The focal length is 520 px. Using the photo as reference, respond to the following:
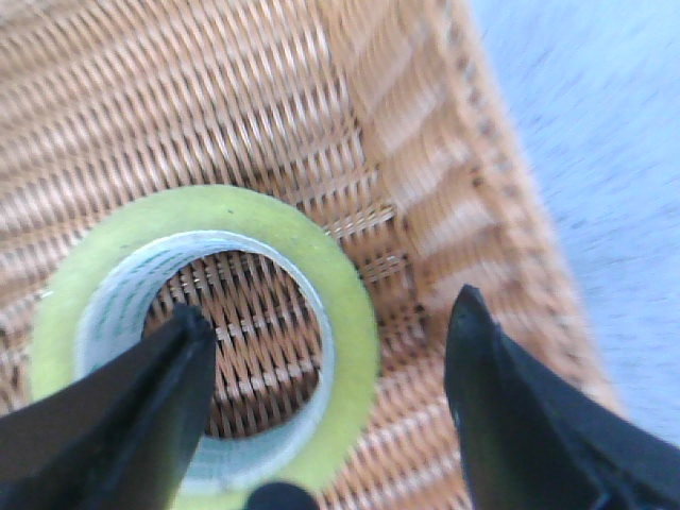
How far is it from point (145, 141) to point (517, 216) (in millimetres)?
162

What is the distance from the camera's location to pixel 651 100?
9.63 inches

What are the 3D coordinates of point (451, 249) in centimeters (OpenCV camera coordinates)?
(4.2, 0.7, 19.9)

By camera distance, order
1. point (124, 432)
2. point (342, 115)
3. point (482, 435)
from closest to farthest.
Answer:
point (124, 432) → point (482, 435) → point (342, 115)

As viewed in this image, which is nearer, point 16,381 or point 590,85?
point 16,381

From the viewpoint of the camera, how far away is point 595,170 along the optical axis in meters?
0.241

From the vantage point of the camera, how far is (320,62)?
0.235 metres

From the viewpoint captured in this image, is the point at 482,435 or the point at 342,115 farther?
the point at 342,115

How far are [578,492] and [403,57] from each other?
16.0 centimetres

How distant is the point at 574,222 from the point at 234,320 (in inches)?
6.24

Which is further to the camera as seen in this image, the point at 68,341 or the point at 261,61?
the point at 261,61

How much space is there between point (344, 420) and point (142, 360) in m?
0.099

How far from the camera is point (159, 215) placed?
172 mm

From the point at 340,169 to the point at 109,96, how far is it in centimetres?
10.9

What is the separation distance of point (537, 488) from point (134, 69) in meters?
0.228

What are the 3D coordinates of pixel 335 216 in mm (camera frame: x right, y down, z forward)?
(-3, -7, 230)

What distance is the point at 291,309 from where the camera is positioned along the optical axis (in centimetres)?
22.6

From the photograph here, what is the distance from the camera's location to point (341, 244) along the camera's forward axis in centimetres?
22.8

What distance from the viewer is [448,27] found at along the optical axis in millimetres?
176

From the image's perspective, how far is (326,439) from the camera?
16.8 cm

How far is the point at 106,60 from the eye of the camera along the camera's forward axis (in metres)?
0.237

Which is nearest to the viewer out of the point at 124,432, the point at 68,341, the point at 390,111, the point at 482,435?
the point at 124,432

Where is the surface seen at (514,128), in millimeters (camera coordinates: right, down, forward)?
(81, -48, 245)
